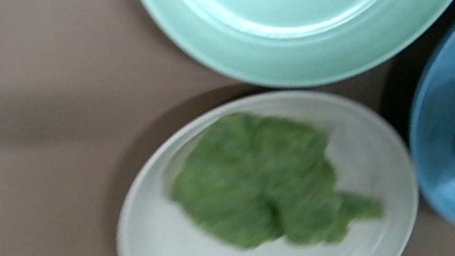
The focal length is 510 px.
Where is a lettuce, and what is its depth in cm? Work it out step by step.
Position in the image: (257, 182)
Opposite edges: (212, 234), (325, 149)
Size in the image = √((325 - 212)² + (234 - 149)²) = 141 px
Actual size ≈ 9.3 cm
Depth = focal length × actual size / size in the image = 510 × 9.3 / 141 = 33.6 cm
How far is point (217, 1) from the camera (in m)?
0.276
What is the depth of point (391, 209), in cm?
34.0
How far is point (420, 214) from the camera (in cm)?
36.8
